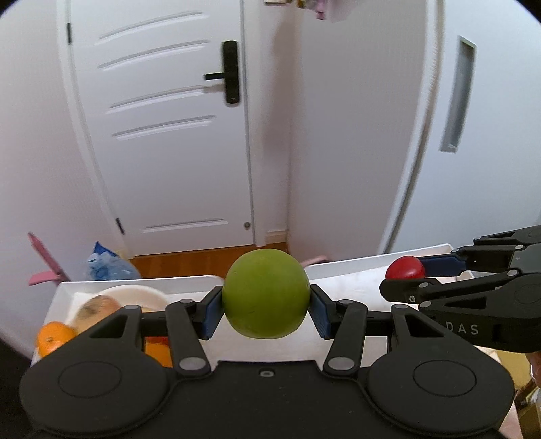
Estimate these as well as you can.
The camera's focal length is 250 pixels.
Out of the point at 320,135 and the point at 397,170, which one is the farther away?
point at 320,135

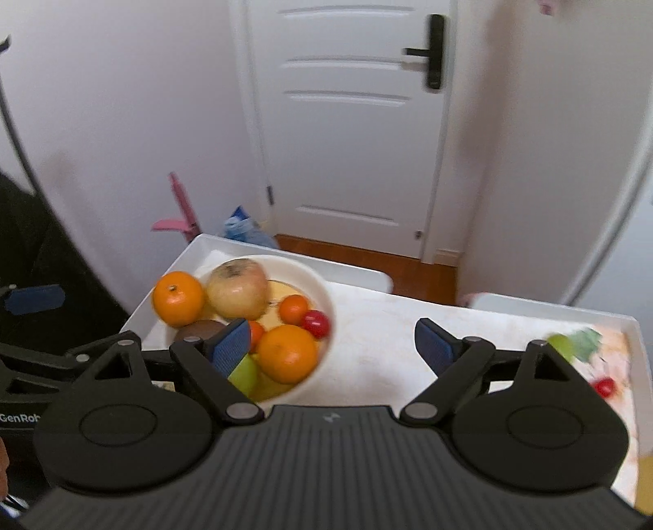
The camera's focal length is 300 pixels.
Out of the point at 480,202 and the point at 445,83, which one is the farther away?
point at 480,202

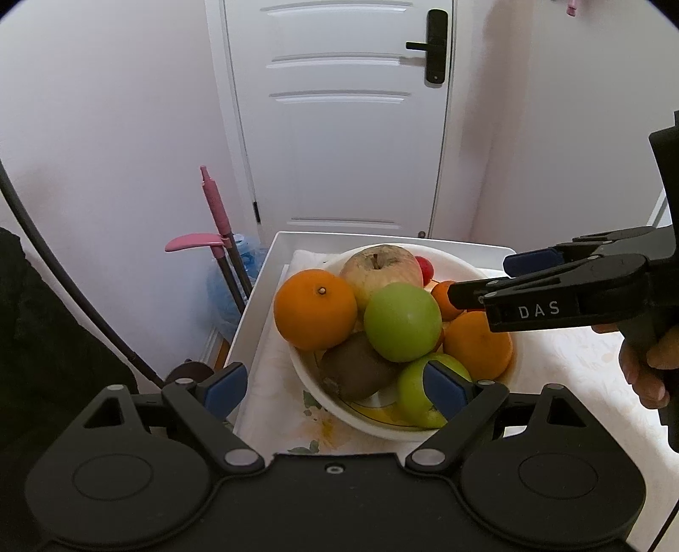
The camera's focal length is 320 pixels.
Out of the point at 540,236 and the point at 433,180, which one is the farther away?
point at 433,180

